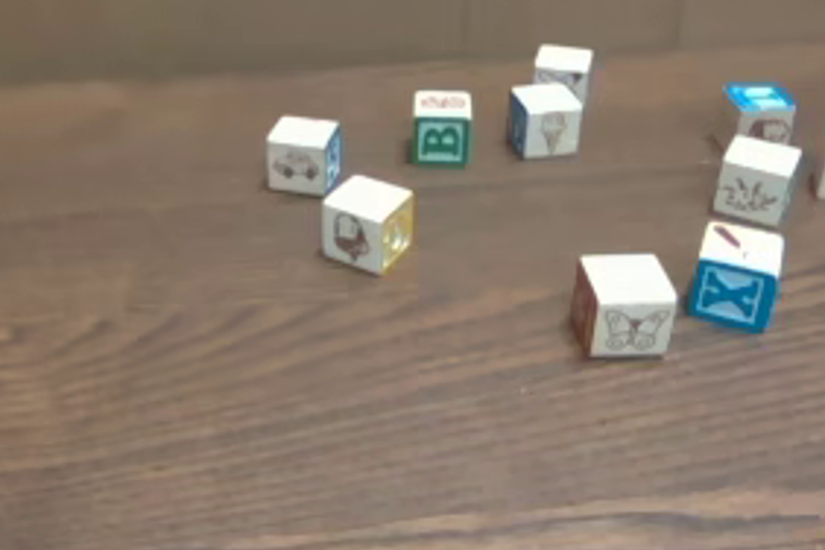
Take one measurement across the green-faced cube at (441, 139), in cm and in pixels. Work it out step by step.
Actual size ≈ 3.8 cm
Edge pixels: (440, 166), (444, 93)
Size in pixels = √((444 - 440)² + (166 - 93)²) = 73 px
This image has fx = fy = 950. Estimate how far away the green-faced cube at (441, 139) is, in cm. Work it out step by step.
Depth = focal length · actual size / size in pixels = 950 · 3.8 / 73 = 49.5 cm
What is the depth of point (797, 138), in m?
0.52
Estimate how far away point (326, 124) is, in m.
0.47
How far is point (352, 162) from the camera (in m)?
0.51
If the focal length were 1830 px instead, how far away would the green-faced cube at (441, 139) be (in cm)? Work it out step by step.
Depth = focal length · actual size / size in pixels = 1830 · 3.8 / 73 = 95.3 cm
